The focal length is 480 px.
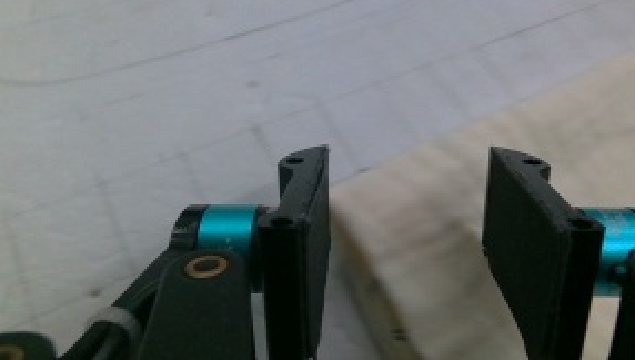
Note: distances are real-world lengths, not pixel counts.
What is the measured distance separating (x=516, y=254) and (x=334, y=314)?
0.144 ft

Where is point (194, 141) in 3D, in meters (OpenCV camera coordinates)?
(-0.031, -0.010, 0.127)

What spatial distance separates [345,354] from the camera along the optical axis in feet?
0.346

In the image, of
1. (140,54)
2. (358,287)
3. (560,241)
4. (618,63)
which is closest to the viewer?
(560,241)

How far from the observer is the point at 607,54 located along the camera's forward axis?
163 millimetres

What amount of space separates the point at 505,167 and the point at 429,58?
7.1 cm

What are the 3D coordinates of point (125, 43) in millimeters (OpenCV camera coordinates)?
(-54, -39, 140)

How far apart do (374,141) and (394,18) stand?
5.0cm

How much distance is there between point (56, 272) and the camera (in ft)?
0.353

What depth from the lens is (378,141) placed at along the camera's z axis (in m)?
0.133

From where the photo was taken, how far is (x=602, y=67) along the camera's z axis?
159 millimetres

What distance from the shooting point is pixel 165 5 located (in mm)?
148

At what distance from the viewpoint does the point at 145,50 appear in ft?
0.457

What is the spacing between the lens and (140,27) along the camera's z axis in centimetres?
14.3

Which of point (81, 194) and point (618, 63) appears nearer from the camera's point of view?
point (81, 194)

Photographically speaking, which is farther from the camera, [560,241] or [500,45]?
[500,45]

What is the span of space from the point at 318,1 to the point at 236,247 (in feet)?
0.344

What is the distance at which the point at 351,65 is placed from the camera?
14.5 centimetres

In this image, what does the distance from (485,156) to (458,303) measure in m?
0.044

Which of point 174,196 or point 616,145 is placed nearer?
point 174,196

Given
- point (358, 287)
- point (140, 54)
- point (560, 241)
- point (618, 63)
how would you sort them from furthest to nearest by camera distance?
point (618, 63)
point (140, 54)
point (358, 287)
point (560, 241)

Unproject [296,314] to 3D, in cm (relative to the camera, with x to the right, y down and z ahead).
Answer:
(-0.3, 2.0, 7.4)

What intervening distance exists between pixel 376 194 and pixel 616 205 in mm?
71
